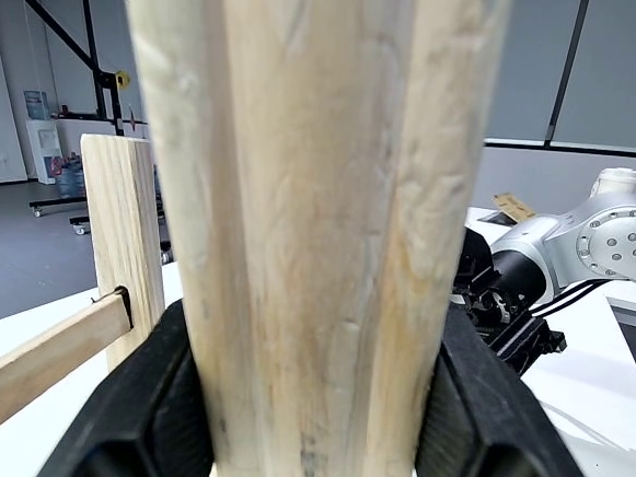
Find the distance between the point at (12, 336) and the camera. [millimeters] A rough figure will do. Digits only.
383
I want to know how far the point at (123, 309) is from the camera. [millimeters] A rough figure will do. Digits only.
217
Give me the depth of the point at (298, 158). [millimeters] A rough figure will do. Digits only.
48
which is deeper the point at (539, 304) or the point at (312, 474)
point at (539, 304)
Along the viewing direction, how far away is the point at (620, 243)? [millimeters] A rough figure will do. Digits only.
252
